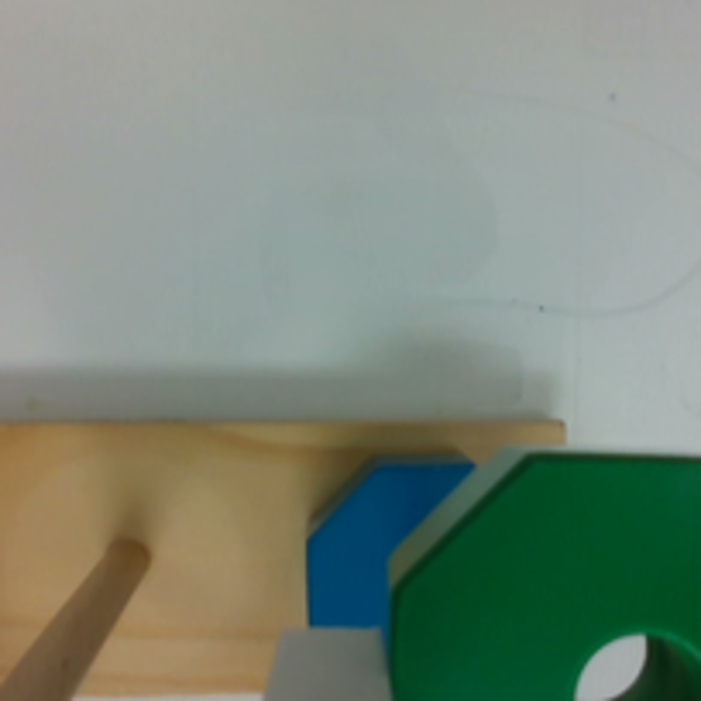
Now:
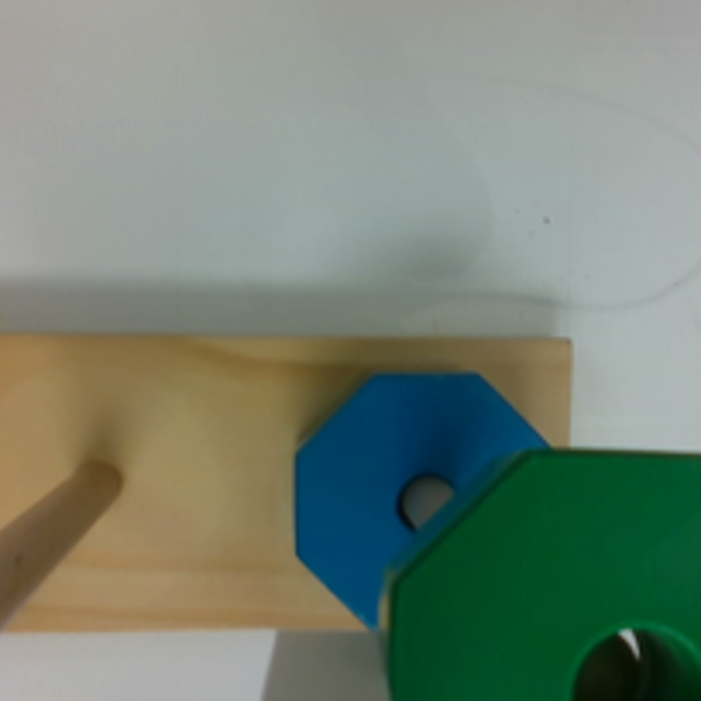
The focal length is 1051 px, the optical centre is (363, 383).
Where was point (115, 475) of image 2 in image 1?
[143, 553]
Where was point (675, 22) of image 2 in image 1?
[658, 125]
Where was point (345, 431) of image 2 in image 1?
[354, 516]
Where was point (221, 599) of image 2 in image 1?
[241, 665]
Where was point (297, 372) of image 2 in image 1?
[309, 456]
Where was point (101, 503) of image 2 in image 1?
[132, 585]
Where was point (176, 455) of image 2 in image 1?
[200, 533]
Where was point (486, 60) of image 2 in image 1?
[483, 163]
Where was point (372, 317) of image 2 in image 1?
[380, 400]
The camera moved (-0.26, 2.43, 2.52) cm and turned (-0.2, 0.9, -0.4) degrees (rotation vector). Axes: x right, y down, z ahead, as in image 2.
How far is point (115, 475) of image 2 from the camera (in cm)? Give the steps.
Same point in image 1: (143, 553)
Lens distortion: small
Corrected for the turn = (143, 553) rotated by (0.2, -0.9, 0.4) degrees = (125, 548)
Parallax in y = 548 - 475 = 73 px
Pixels from centre = 548 - 383 = 165 px
Depth = (focal length × move down - pixels from centre × move ahead) / parallax = (1051 × 2.43 - 165 × 2.52) / 73 = (2553.93 - 415.8) / 73 = 2138.13 / 73 = 29.3 cm
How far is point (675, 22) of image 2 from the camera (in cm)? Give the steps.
Same point in image 1: (658, 125)
Lens distortion: small
Corrected for the turn = (658, 125) rotated by (0.2, -0.9, 0.4) degrees = (642, 124)
Parallax in y = 124 - 22 = 102 px
Pixels from centre = 124 - 383 = -259 px
Depth = (focal length × move down - pixels from centre × move ahead) / parallax = (1051 × 2.43 - (-259) × 2.52) / 102 = (2553.93 - (-652.68)) / 102 = 3206.61 / 102 = 31.4 cm
